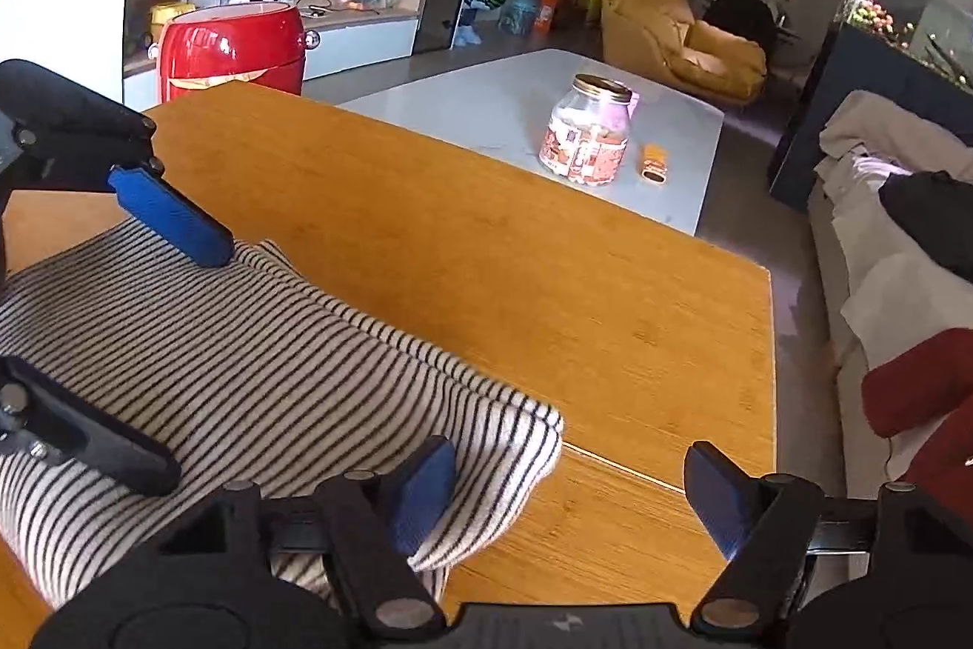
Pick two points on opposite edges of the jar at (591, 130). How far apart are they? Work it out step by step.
Real span ≈ 11.4 cm
Edge pixels: (550, 117), (627, 141)
Apparent span = sqrt((627 - 550)^2 + (141 - 117)^2) = 81 px
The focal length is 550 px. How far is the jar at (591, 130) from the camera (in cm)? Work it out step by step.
Distance = focal length * real span / apparent span = 550 * 11.4 / 81 = 77.4 cm
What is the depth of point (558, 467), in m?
0.23
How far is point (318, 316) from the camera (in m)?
0.18
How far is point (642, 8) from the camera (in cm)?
216.4
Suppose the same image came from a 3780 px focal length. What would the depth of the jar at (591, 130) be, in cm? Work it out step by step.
Distance = focal length * real span / apparent span = 3780 * 11.4 / 81 = 532.0 cm
